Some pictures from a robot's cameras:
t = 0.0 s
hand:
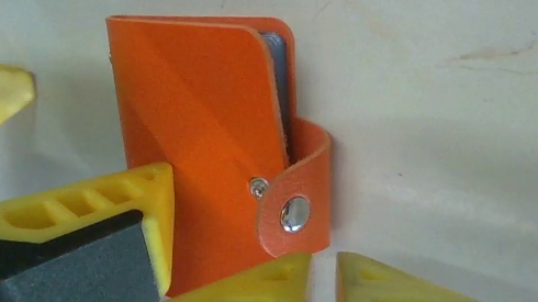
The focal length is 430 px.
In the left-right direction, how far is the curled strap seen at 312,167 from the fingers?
left: 0.4 centimetres
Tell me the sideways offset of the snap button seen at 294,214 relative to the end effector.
left: 0.8 centimetres
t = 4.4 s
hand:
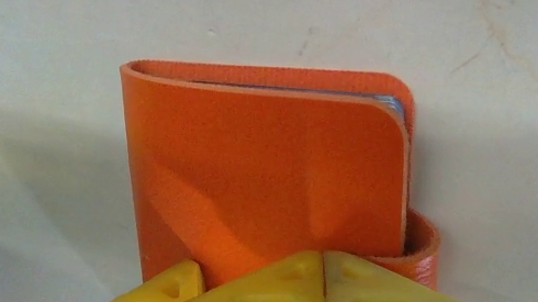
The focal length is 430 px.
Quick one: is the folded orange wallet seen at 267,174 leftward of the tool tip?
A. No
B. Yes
B
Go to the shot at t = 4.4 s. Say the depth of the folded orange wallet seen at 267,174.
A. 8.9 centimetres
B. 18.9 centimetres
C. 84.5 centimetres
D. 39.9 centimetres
A
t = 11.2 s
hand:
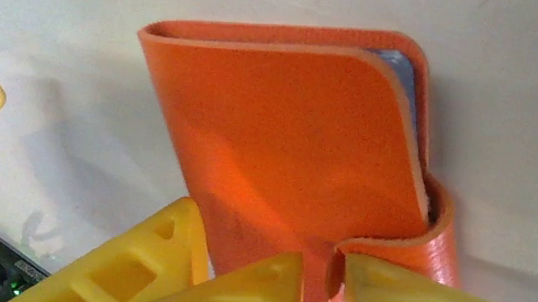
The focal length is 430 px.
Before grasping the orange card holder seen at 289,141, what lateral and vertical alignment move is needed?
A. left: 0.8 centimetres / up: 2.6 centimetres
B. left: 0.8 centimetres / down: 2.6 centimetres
A
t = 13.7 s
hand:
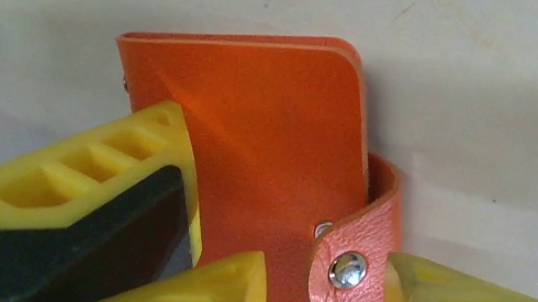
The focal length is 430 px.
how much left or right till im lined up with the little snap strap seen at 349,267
right: 0.6 centimetres
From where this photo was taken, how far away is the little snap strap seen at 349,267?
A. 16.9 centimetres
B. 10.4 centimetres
B
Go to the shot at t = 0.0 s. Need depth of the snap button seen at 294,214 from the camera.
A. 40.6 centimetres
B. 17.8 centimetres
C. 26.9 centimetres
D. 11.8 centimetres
D
